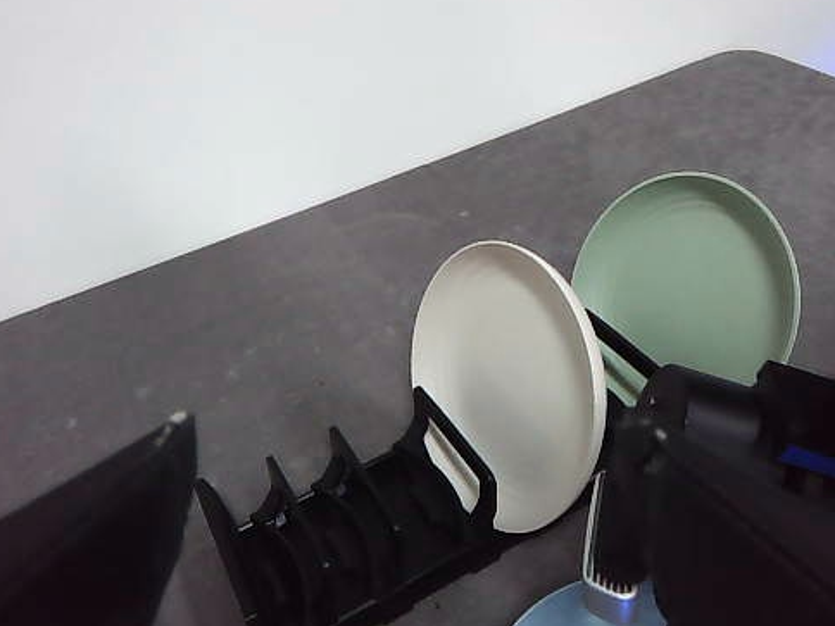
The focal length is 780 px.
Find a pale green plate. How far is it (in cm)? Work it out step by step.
Pixel: (689, 268)
Endpoints: (611, 205), (792, 346)
Apparent span = √((792 - 611)² + (346 - 205)²) = 229 px
Real span ≈ 17.8 cm
Distance = focal length · real span / apparent span = 780 · 17.8 / 229 = 60.6 cm
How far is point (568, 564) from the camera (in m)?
0.54
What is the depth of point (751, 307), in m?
0.56
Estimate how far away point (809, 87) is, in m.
1.02
